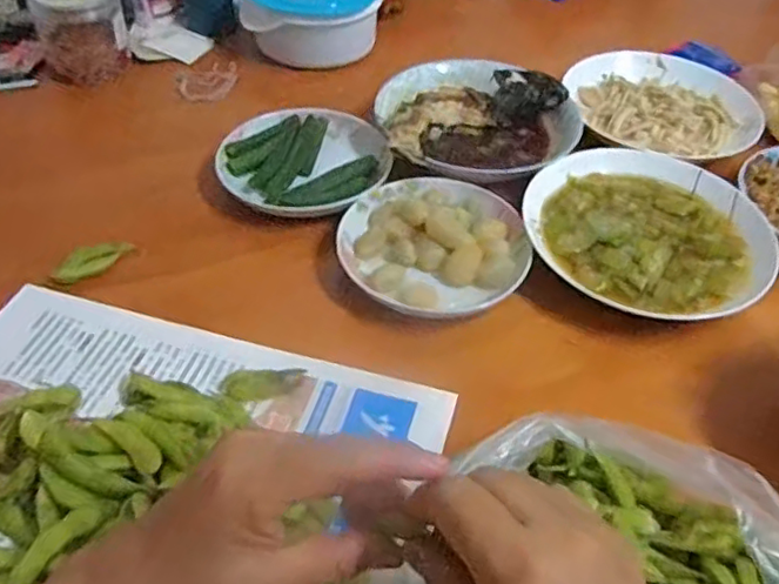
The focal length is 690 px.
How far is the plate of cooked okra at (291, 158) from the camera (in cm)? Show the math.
Edges: (213, 166), (391, 166)
Physical size ≈ 16.5 cm
Apparent size = 391 - 213 = 178 px
Depth = focal length * physical size / apparent size = 690 * 16.5 / 178 = 64.0 cm
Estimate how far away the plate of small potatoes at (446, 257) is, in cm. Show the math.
Edges: (335, 249), (532, 249)
Physical size ≈ 16.1 cm
Apparent size = 532 - 335 = 197 px
Depth = focal length * physical size / apparent size = 690 * 16.1 / 197 = 56.4 cm
